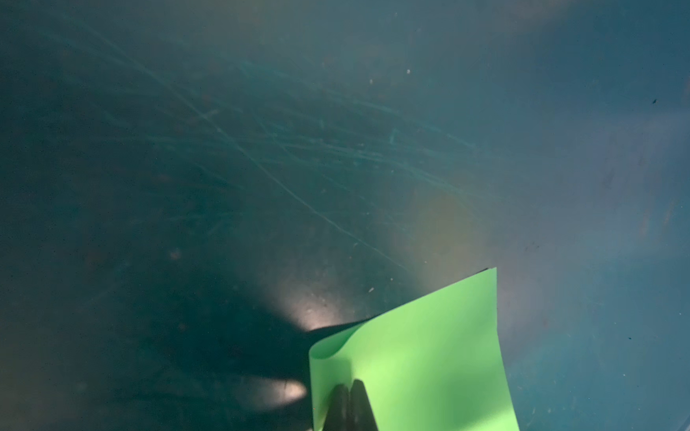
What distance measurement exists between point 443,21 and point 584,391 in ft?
0.85

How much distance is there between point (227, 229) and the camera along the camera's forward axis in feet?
0.24

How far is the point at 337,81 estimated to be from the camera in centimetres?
8.0

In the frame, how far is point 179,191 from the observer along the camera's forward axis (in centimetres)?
6.6

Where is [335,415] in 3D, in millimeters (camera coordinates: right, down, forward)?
(-3, 52, 72)

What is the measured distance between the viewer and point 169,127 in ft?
0.21

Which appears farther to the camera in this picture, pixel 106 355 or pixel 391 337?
pixel 391 337

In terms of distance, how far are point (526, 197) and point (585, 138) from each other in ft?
0.18

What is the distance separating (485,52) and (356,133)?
6.5 cm

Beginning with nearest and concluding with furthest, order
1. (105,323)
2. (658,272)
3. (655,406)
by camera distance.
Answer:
(105,323), (658,272), (655,406)

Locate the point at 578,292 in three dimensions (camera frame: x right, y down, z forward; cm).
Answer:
(15.0, 4.7, 16.5)

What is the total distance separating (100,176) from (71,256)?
0.058 feet

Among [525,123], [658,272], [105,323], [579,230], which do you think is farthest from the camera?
[658,272]

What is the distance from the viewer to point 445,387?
0.391 feet

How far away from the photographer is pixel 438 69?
0.10 metres

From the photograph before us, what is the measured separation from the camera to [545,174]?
132 mm

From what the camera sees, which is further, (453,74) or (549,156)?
(549,156)

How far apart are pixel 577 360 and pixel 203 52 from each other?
261mm

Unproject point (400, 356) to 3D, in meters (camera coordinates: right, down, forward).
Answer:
(0.022, 0.053, 0.104)

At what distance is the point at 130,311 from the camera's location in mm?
65

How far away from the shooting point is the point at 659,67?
0.564ft

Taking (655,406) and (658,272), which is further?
(655,406)

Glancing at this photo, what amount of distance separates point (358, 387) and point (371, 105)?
0.09 m
